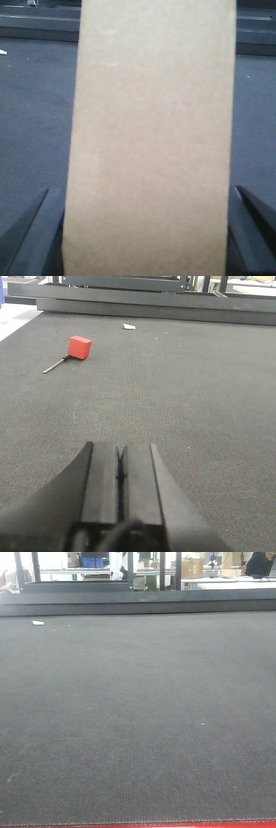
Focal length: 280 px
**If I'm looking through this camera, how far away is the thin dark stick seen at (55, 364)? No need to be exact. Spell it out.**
Twenty-one inches.

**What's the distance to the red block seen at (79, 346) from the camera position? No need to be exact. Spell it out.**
Twenty-two inches.

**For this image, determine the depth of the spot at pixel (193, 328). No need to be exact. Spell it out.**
Thirty-five inches.

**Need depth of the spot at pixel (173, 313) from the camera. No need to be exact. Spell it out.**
Thirty-nine inches.

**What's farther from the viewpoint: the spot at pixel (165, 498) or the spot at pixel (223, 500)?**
The spot at pixel (223, 500).

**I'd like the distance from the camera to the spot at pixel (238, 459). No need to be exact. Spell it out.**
Thirteen inches.

